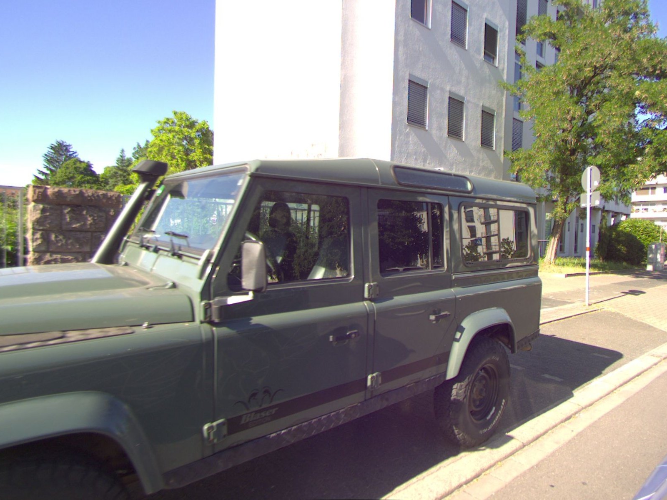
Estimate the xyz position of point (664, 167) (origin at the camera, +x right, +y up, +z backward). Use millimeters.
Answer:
(11173, 2684, -13434)

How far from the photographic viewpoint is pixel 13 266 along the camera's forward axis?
7.18 feet

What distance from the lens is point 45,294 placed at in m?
1.73

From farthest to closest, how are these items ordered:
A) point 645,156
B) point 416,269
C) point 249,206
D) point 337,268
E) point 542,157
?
point 542,157, point 645,156, point 337,268, point 416,269, point 249,206

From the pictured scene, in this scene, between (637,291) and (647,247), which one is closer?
(637,291)

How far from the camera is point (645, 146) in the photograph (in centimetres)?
1411

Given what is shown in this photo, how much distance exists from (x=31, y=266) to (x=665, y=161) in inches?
666

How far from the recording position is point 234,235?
2222 millimetres

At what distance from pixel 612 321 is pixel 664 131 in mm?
8273

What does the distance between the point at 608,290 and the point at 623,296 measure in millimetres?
1280

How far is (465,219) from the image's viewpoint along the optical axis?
2.89 m

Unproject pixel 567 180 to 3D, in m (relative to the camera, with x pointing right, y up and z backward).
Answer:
(9.80, 2.81, -16.87)

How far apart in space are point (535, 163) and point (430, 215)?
1968cm

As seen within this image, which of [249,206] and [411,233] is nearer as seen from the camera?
[249,206]

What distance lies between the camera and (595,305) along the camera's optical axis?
9101 mm

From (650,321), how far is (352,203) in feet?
27.7

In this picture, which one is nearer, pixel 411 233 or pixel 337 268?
pixel 411 233

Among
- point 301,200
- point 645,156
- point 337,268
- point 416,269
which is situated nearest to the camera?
point 301,200

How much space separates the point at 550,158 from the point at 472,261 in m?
15.4

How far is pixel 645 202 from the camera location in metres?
70.5

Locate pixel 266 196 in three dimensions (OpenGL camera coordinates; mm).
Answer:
(-316, 243, -1979)

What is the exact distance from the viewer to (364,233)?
2.33 m

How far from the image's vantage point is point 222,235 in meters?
1.85
